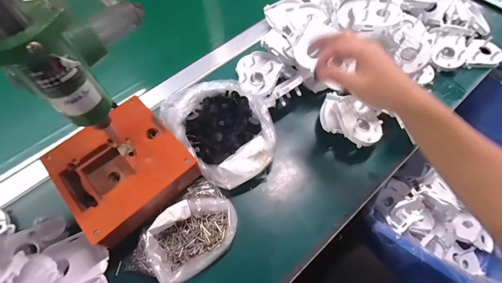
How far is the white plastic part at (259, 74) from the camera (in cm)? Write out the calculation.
Opposite edges: (238, 61), (277, 81)
Actual size ≈ 7.9 cm
Size in the image = √((277 − 238)² + (81 − 61)²) = 44 px
Focal length ≈ 270 px
Distance = focal length × actual size / size in the image = 270 × 7.9 / 44 = 48.5 cm
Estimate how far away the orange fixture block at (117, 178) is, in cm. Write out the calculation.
Opposite edges: (68, 207), (175, 136)
Actual size ≈ 17.8 cm
Size in the image = √((175 − 68)² + (207 − 136)²) = 128 px
Distance = focal length × actual size / size in the image = 270 × 17.8 / 128 = 37.5 cm
